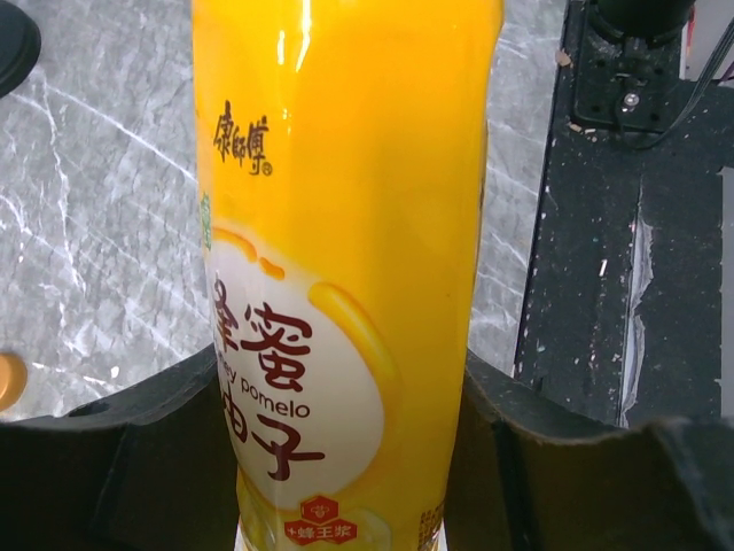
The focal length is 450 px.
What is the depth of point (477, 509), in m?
0.08
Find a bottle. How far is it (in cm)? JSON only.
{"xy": [342, 126], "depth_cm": 5.6}
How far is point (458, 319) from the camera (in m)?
0.07
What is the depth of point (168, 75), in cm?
37.1
